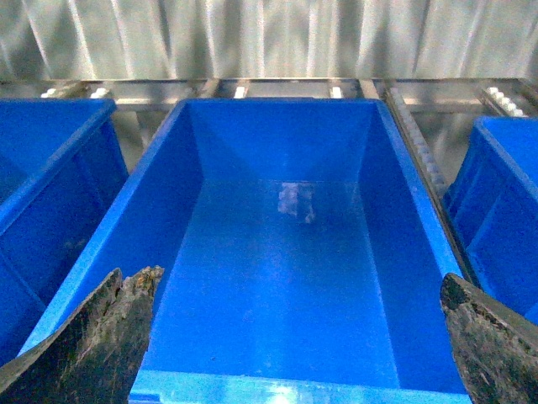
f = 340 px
Wrist image vertical direction from the gripper axis for the box located at x=294, y=390 ... down
